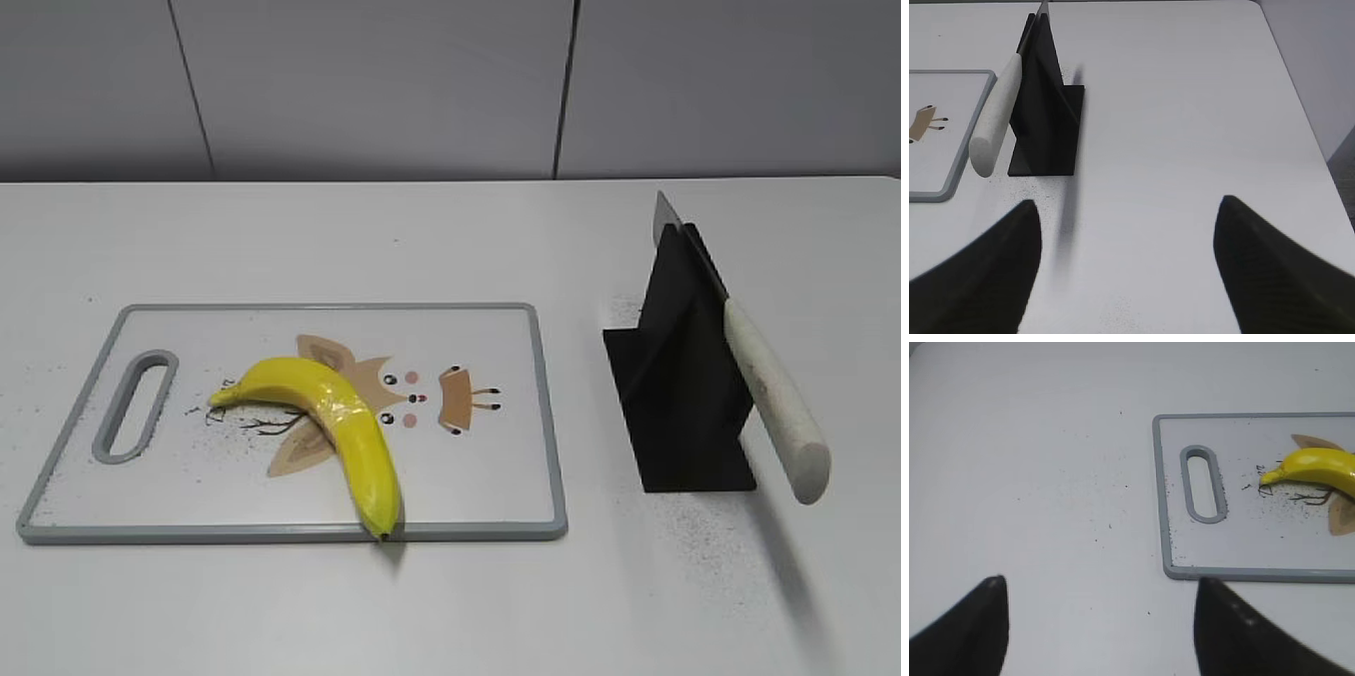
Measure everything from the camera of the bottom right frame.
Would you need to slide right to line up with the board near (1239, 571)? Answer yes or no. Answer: yes
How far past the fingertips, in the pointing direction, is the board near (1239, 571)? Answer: 21.8cm
